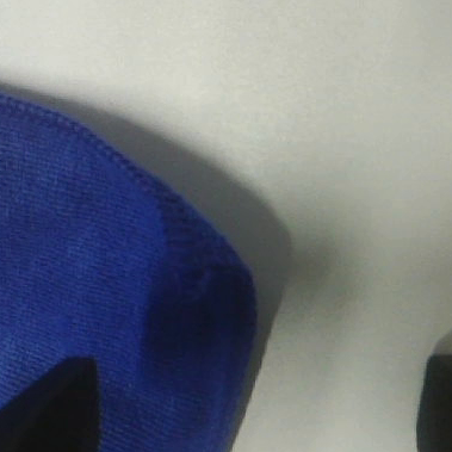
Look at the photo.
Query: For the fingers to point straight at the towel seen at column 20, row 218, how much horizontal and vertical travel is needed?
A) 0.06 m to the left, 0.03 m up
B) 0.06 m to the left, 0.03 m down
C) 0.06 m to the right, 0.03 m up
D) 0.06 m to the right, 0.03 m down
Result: A)
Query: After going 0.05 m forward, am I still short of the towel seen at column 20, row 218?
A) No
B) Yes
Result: A)
